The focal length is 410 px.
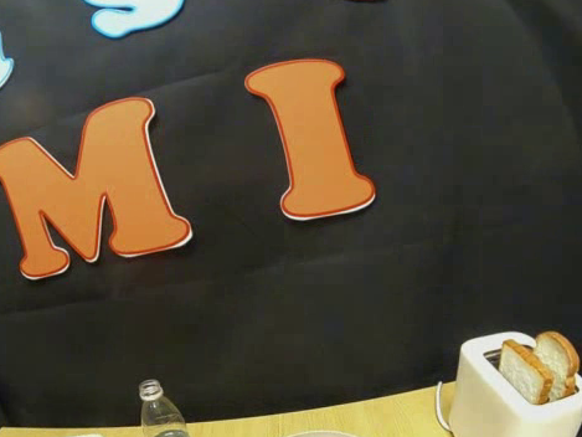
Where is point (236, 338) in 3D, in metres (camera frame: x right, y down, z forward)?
(-0.091, 0.237, 0.666)

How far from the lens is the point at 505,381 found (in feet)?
1.233

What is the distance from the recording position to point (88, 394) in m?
0.670

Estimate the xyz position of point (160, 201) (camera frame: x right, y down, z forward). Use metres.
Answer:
(-0.213, -0.035, 0.639)

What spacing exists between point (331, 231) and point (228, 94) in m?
0.300

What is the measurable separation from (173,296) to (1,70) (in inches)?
24.68

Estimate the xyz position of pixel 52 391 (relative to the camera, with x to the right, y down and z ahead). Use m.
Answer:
(-0.502, 0.415, 0.667)

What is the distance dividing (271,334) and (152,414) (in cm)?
28.8

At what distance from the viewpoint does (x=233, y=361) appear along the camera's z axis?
670mm

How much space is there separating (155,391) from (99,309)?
0.302m

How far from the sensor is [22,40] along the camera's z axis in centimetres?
60.1

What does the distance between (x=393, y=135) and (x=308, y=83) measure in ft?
0.543

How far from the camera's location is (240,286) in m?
0.658

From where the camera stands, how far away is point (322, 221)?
2.147 ft

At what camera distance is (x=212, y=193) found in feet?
2.108

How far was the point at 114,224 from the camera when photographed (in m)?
0.639

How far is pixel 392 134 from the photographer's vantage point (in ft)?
2.131

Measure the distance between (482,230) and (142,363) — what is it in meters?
0.692
